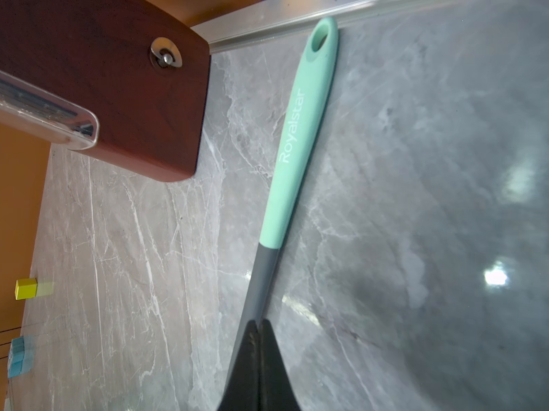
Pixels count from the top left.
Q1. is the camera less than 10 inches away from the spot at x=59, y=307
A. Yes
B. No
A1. B

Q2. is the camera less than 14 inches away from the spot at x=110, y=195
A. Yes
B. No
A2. A

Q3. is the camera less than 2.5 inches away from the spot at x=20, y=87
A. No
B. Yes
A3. A

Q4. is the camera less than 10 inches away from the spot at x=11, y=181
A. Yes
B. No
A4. B

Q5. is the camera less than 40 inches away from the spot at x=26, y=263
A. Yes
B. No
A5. A

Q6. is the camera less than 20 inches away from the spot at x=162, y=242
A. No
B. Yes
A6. B

